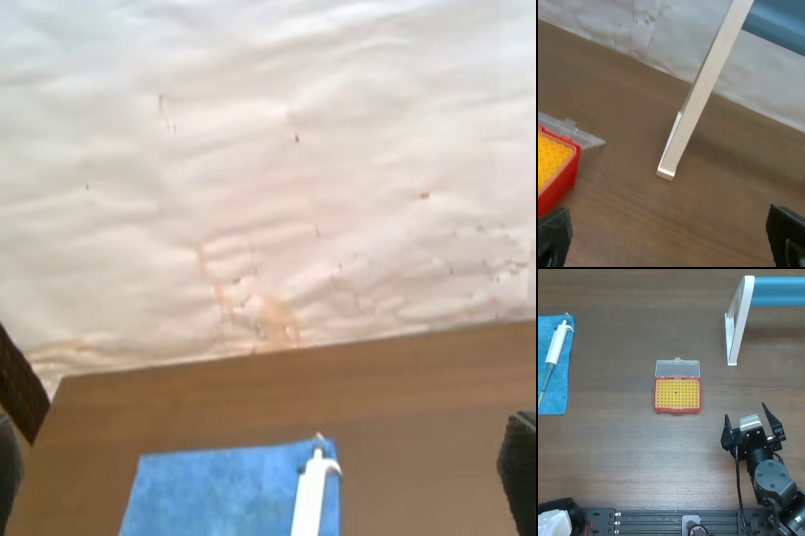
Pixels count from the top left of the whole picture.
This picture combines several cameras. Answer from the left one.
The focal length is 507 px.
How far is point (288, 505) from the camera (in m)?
0.651
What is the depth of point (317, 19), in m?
0.592
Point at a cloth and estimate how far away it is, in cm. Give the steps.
Location: (212, 489)
Opposite edges: (132, 487), (297, 487)
Size in pixels = 297 - 132 = 165 px
True size ≈ 23.5 cm
Depth = focal length × true size / size in pixels = 507 × 23.5 / 165 = 72.2 cm
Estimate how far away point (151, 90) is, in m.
0.652
